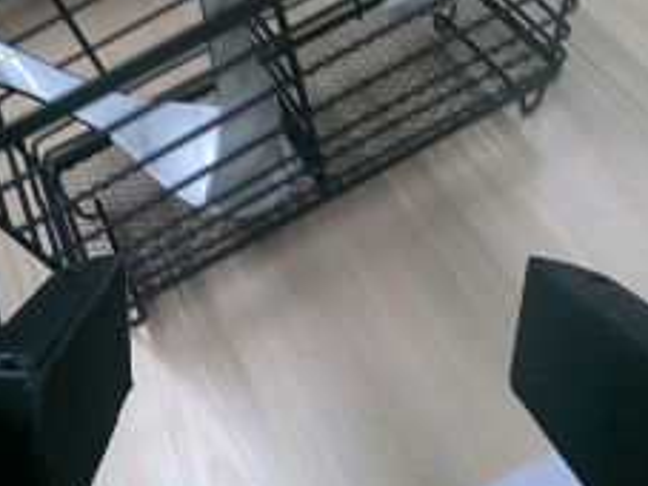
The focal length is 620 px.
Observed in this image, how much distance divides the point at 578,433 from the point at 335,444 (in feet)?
0.486

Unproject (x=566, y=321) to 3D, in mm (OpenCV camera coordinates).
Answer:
(34, 11, 92)

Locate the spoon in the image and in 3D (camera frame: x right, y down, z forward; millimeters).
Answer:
(229, 121), at (-29, -36, 184)

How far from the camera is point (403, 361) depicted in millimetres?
236

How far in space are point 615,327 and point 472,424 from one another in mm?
151

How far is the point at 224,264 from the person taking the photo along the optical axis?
0.266 metres

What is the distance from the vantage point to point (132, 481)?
228 millimetres

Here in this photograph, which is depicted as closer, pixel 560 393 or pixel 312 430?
pixel 560 393

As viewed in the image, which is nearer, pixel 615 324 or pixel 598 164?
pixel 615 324

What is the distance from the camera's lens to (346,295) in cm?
25.1

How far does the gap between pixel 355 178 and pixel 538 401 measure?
5.97 inches

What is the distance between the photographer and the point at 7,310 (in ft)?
0.883

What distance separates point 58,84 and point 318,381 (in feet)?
0.469

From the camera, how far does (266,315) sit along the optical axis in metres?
0.252

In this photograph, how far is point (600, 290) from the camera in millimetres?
91

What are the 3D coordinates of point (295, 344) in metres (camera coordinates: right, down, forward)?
(-0.012, 0.040, 0.244)

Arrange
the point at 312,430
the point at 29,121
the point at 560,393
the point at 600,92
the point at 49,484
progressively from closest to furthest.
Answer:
1. the point at 49,484
2. the point at 560,393
3. the point at 29,121
4. the point at 312,430
5. the point at 600,92

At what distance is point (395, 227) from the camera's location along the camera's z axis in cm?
26.2

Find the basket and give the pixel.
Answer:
(329, 90)
